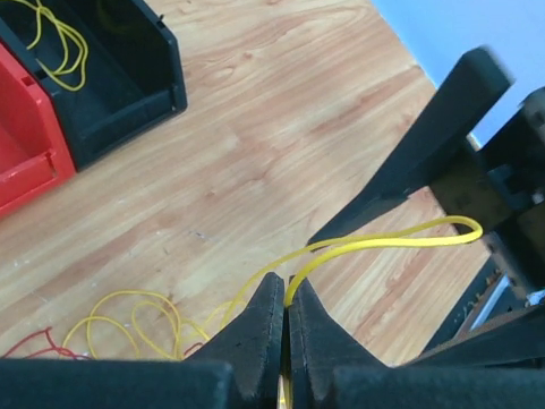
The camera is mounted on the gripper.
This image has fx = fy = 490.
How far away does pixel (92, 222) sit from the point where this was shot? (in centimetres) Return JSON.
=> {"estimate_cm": 40.0}
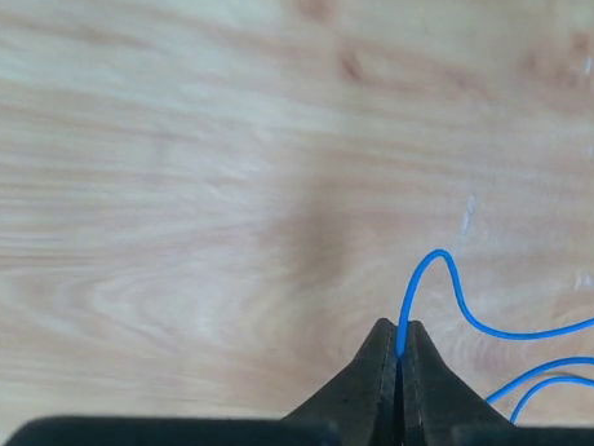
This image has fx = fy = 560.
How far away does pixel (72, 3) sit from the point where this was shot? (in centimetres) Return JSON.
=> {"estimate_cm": 18.0}
